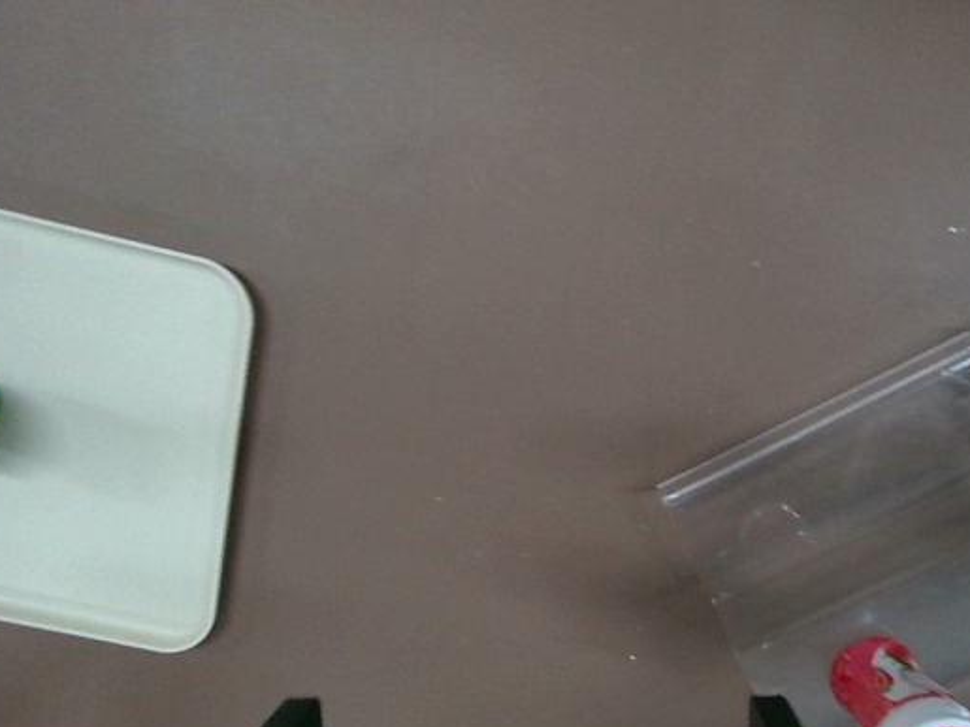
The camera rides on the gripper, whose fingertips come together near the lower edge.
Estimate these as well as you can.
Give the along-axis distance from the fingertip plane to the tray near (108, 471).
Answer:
~31.3 cm
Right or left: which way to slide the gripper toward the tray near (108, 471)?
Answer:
left
